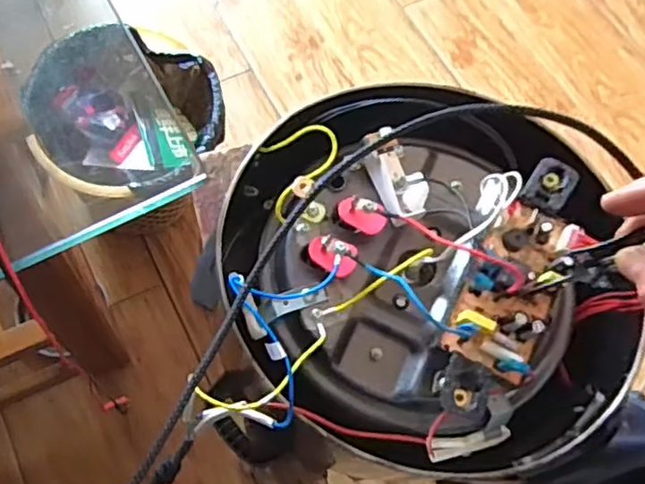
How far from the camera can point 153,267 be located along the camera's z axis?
971 millimetres

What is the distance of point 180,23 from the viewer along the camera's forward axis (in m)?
1.14

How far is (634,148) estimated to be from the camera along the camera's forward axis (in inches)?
46.91

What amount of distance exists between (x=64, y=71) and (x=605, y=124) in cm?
88.3

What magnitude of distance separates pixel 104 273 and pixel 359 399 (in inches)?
24.92

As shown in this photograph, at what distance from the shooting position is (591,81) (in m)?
1.21

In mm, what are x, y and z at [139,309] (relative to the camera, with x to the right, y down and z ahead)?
(-290, 106, 933)

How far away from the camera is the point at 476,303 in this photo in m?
0.42

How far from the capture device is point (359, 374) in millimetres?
425

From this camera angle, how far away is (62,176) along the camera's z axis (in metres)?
0.74

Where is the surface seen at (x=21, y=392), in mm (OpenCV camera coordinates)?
(-425, 212, 799)

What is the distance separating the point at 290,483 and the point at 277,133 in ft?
0.94

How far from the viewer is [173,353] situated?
92.6 cm

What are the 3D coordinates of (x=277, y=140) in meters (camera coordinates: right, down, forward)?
(-0.038, -0.074, 0.466)

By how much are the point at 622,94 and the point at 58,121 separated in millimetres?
936

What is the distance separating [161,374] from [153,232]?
234 mm

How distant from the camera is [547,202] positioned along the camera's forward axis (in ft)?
1.45

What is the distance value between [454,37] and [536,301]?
87.3 centimetres
